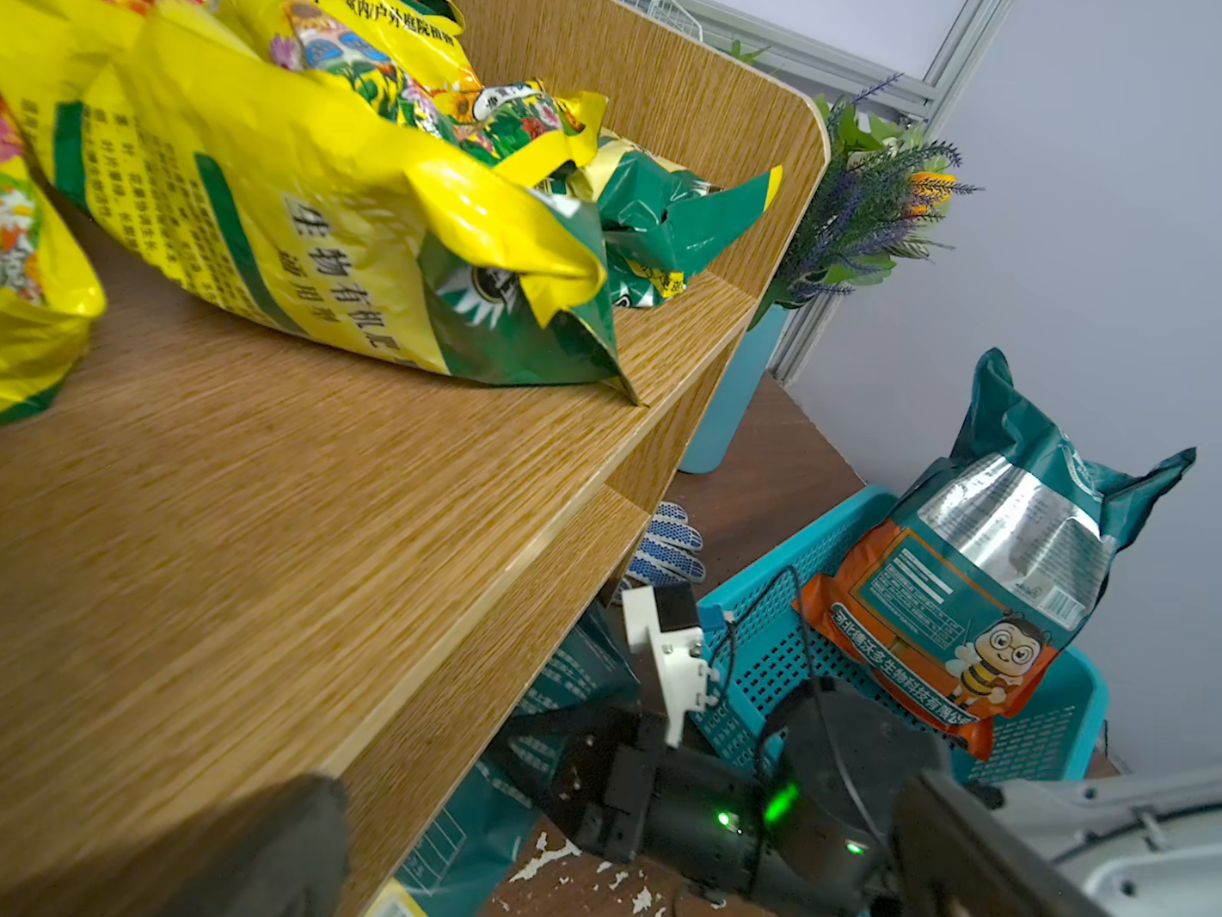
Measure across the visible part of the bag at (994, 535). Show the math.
True span: about 23.6 cm
Opposite edges: (886, 688), (1066, 435)
Span in pixels = sqrt((1066 - 886)^2 + (688 - 435)^2) = 310 px
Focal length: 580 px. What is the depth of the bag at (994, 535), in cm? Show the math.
Distance from the camera = focal length * true span / span in pixels = 580 * 23.6 / 310 = 44.2 cm
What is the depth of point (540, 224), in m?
0.081
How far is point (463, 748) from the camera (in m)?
0.248
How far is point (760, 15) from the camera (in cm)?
62.3
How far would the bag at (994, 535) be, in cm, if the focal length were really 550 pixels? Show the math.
Distance from the camera = focal length * true span / span in pixels = 550 * 23.6 / 310 = 41.9 cm
